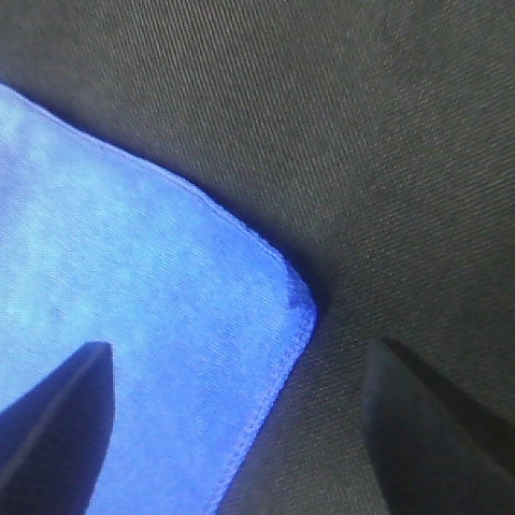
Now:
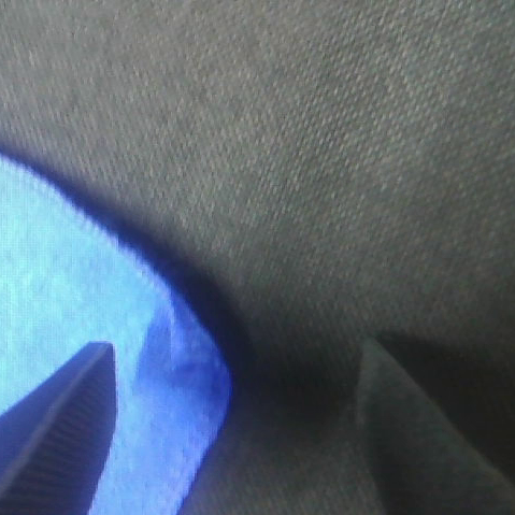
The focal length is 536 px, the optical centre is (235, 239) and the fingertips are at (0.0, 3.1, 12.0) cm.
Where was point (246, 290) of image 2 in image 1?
[326, 260]
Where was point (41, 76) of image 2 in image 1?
[190, 117]
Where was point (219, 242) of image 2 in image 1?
[308, 229]
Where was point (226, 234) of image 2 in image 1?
[313, 224]
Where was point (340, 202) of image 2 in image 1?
[389, 207]
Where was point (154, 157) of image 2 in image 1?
[265, 173]
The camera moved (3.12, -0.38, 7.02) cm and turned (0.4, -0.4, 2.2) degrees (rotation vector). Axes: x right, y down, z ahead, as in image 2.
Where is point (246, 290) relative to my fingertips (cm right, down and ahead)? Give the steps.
Match in image 1: (326, 260)
Lens distortion: small
Without the rotation = (326, 260) rotated by (-0.4, 0.4, -2.2) degrees = (331, 260)
Shift in x = 331 - 246 = 85 px
Pixels from centre = 331 - 235 = 96 px
Depth = (focal length · move right - pixels from centre · move ahead) / shift = (536 · 3.12 - 96 · 7.02) / 85 = (1672.32 - 673.92) / 85 = 998.4 / 85 = 11.7 cm
Right of the camera = (x - centre x) · depth / focal length = (246 - 235) · 11.7 / 536 = 0.2 cm
Down from the camera = (y - centre y) · depth / focal length = (290 - 239) · 11.7 / 536 = 1.1 cm
Offset = (right, down, depth) - fingertips = (0.2, 1.1, 11.7) - (0.0, 3.1, 12.0) = (0.2, -2.0, -0.3) cm
Between the fingers? no
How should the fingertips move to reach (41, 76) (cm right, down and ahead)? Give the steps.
Match in image 1: (190, 117)
Lens distortion: small
Without the rotation = (190, 117) rotated by (-0.4, 0.4, -2.2) degrees = (189, 123)
Shift in x = 189 - 41 = 148 px
Pixels from centre = 189 - 235 = -46 px
Depth = (focal length · move right - pixels from centre · move ahead) / shift = (536 · 3.12 - (-46) · 7.02) / 148 = (1672.32 - (-322.92)) / 148 = 1995.24 / 148 = 13.5 cm
Right of the camera = (x - centre x) · depth / focal length = (41 - 235) · 13.5 / 536 = -4.9 cm
Down from the camera = (y - centre y) · depth / focal length = (76 - 239) · 13.5 / 536 = -4.1 cm
Offset = (right, down, depth) - fingertips = (-4.9, -4.1, 13.5) - (0.0, 3.1, 12.0) = (-4.9, -7.2, 1.5) cm
Between the fingers? no
